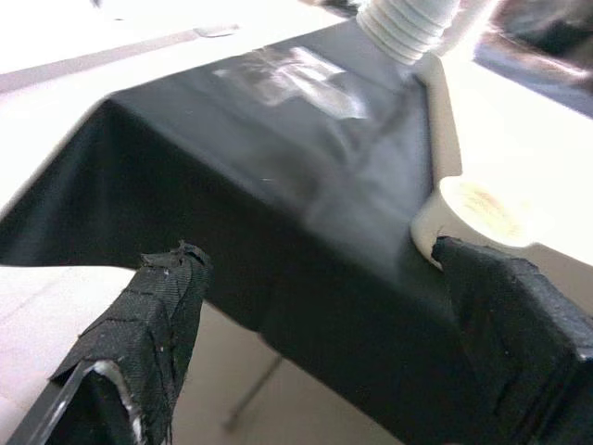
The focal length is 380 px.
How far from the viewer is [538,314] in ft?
0.21

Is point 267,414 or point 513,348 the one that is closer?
point 513,348

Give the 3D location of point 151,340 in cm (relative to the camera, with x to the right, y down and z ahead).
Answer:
(-2.6, 2.1, 6.7)

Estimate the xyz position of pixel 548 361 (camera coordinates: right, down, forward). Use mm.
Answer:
(42, 23, 62)

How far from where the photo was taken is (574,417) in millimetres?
61

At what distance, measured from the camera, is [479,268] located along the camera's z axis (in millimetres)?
84

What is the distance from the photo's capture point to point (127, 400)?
0.198ft

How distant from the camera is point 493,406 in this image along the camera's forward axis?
74 mm

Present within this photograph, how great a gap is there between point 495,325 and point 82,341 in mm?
79

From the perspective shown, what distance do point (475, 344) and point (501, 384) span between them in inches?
0.43

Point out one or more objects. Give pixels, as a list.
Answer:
- socket [477, 209]

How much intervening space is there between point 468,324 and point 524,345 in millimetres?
19

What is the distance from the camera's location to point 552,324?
0.207ft

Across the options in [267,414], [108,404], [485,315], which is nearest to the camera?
[108,404]

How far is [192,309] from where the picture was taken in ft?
0.28

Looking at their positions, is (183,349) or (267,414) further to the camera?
(267,414)

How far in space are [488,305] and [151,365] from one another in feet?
0.23

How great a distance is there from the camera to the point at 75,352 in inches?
2.42
